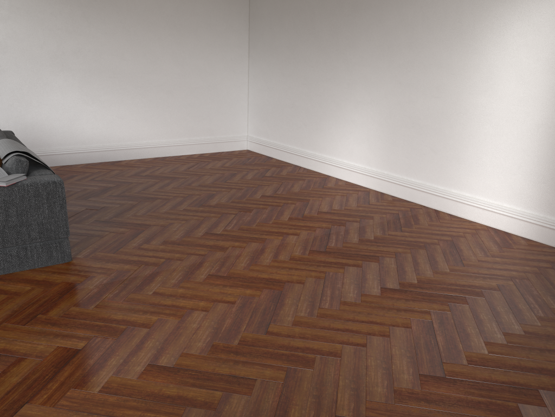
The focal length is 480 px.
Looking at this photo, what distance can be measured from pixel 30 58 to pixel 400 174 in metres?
4.91

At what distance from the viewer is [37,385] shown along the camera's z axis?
2.29m

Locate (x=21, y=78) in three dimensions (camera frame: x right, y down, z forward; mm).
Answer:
(-3304, -1810, 6199)

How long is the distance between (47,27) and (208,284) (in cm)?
478

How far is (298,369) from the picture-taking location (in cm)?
248

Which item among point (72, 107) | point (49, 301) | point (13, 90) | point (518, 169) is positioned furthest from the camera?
point (72, 107)

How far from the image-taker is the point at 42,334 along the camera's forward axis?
271 centimetres

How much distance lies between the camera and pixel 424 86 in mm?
5216

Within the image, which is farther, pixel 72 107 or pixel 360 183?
pixel 72 107

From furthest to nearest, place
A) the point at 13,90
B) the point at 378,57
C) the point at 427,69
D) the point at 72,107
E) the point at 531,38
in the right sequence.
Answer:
the point at 72,107
the point at 13,90
the point at 378,57
the point at 427,69
the point at 531,38

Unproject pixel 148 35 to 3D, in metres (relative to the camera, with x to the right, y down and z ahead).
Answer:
(-1.87, -2.65, 6.95)

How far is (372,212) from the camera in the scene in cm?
515

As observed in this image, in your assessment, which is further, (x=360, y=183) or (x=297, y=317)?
(x=360, y=183)

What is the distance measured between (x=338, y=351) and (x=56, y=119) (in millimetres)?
5563

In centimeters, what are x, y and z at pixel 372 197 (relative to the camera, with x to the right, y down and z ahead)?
(113, -25, 569)

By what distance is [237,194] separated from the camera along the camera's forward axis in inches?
222

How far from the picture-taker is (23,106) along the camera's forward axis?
6294mm

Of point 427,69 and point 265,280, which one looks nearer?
point 265,280

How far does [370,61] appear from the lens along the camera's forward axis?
5.80 m

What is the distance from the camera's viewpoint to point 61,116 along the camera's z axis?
659 centimetres

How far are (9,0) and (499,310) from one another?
21.0 feet

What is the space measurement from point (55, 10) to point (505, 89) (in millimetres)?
5493

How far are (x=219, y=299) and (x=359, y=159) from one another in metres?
3.61
